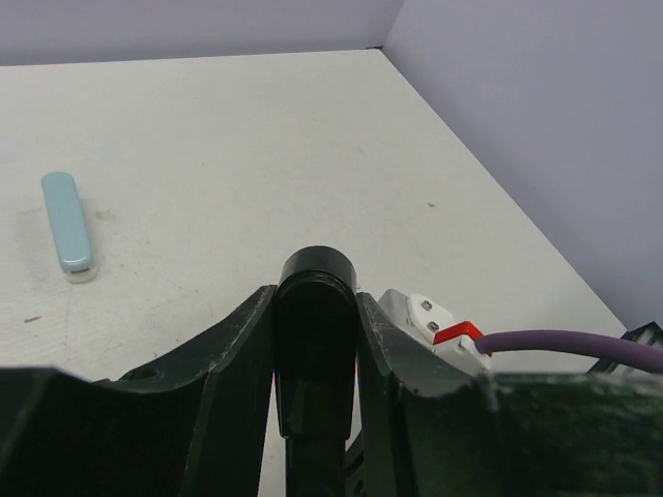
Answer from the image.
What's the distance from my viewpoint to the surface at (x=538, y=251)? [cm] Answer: 66.4
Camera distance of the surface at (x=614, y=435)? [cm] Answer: 4.0
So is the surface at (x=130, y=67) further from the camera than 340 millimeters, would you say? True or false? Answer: true
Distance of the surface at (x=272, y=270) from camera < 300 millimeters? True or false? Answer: false
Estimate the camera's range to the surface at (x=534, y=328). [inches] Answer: 22.2
